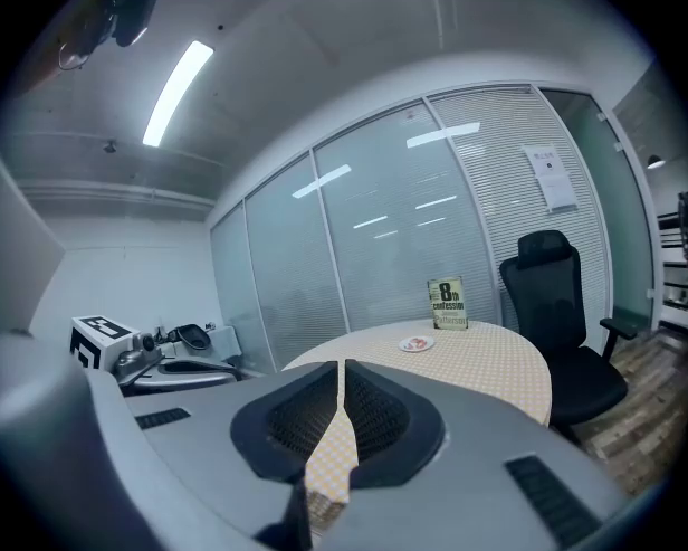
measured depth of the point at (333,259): 4.4 ft
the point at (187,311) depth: 6.1 ft
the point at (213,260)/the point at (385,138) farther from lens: The point at (213,260)
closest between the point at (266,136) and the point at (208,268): The point at (266,136)
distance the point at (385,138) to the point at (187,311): 10.2 ft
